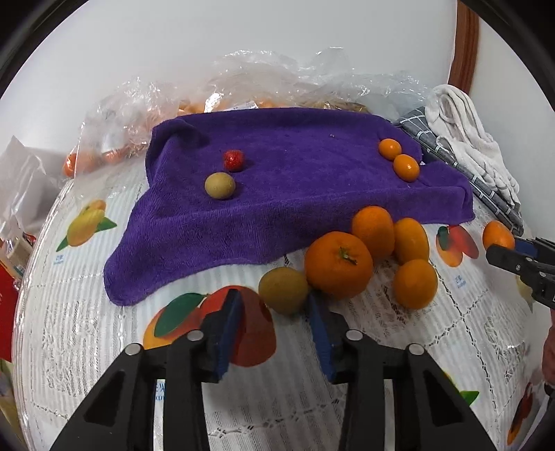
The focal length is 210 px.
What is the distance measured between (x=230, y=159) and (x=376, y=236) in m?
0.145

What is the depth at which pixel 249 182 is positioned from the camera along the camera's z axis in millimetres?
193

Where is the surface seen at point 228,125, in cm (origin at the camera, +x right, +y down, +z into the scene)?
(-6.3, -15.7, 25.5)

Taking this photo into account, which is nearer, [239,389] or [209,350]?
[209,350]

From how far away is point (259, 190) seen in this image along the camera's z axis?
0.186m

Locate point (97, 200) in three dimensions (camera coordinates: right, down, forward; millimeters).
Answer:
(-205, -46, 181)

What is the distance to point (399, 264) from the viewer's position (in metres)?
0.147

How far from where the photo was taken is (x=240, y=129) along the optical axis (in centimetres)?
26.2

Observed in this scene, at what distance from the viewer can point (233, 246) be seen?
132 mm

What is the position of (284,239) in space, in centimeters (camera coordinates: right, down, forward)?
(0.7, -0.1, 13.8)

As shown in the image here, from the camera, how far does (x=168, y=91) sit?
0.781 ft

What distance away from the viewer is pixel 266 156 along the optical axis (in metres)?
0.225

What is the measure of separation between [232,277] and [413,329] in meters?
0.130

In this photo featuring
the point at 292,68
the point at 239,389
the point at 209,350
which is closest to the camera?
the point at 209,350

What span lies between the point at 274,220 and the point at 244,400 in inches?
4.15

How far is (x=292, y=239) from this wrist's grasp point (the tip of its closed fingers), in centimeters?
3.9

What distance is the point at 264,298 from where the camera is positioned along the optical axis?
0.370 feet

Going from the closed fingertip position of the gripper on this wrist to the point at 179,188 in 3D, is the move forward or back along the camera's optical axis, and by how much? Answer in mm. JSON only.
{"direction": "forward", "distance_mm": 21}

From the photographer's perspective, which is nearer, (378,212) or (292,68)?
(378,212)

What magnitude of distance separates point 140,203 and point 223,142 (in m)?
0.163

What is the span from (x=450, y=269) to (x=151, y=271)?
24.4cm

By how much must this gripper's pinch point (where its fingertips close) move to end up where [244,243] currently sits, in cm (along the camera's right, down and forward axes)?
(-1.8, -3.3, 0.1)

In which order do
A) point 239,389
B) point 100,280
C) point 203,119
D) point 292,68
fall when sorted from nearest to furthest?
1. point 239,389
2. point 100,280
3. point 203,119
4. point 292,68

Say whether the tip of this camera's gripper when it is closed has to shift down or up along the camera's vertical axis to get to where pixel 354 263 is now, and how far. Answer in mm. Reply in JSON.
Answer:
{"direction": "up", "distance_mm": 22}

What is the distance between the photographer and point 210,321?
0.086 m

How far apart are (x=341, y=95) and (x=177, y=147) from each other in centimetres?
28.9

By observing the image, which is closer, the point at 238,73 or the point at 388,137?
the point at 238,73
